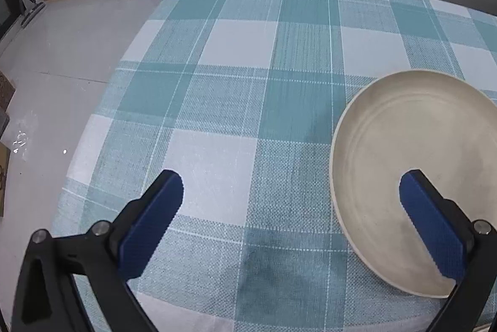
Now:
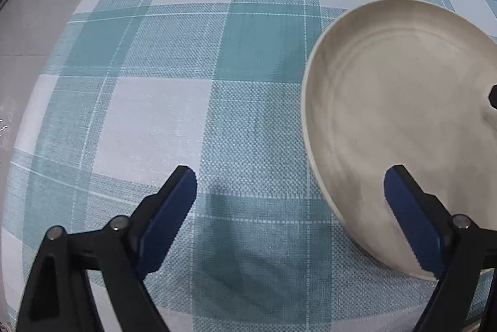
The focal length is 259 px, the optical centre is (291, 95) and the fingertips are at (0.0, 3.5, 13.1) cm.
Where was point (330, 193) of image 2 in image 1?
[348, 229]
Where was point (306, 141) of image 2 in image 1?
[332, 189]
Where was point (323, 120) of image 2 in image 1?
[346, 172]
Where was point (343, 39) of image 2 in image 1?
[364, 105]
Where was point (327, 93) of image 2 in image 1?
[350, 150]
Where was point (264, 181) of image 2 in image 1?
[297, 220]
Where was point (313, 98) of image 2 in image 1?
[338, 156]
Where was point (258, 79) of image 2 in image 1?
[294, 139]
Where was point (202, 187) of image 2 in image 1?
[249, 223]
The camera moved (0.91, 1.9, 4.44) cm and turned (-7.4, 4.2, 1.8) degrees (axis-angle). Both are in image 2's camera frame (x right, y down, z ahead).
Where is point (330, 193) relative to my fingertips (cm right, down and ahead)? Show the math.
Same point in image 1: (348, 229)
Lens distortion: too large to triangulate
Depth ≈ 11.5 cm
Right of the camera ≈ 1.8 cm
Down from the camera ≈ 4.6 cm
Offset = (right, down, depth) - fingertips = (1.8, 4.6, 11.5) - (0.0, 3.5, 13.1) = (1.8, 1.1, -1.6) cm
Between the fingers? yes
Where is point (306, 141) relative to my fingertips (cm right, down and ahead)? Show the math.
Same point in image 1: (332, 189)
Lens distortion: too large to triangulate
Depth ≈ 11.9 cm
Right of the camera = (x - centre x) * depth / focal length = (306 - 291) * 11.9 / 259 = 0.7 cm
Down from the camera = (y - centre y) * depth / focal length = (141 - 95) * 11.9 / 259 = 2.1 cm
Offset = (right, down, depth) - fingertips = (0.7, 2.1, 11.9) - (0.0, 3.5, 13.1) = (0.7, -1.4, -1.2) cm
Between the fingers? maybe
